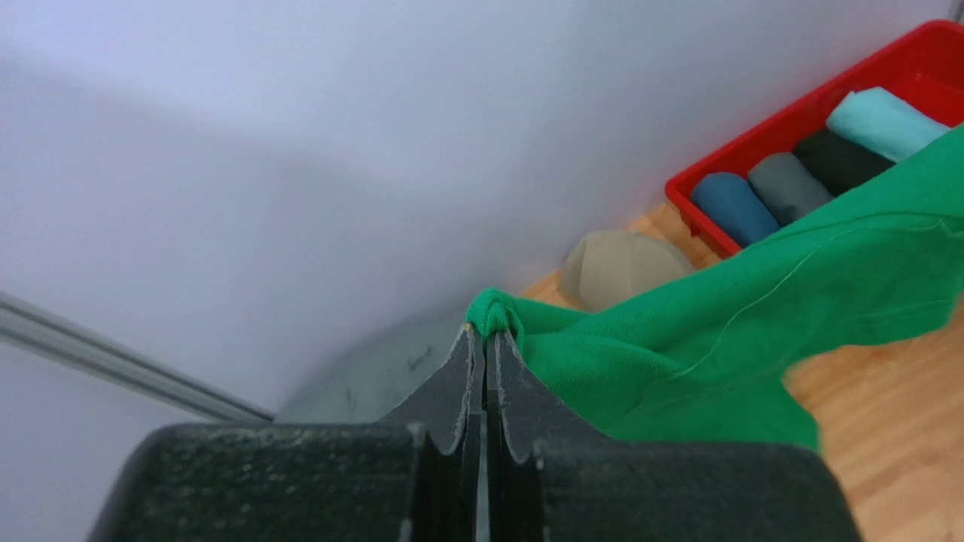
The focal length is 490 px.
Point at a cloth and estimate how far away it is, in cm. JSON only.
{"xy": [875, 119], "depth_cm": 63.5}
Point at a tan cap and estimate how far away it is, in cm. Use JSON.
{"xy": [620, 264], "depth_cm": 61.8}
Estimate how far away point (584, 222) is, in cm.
71.1
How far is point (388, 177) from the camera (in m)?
0.54
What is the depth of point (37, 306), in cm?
48.3
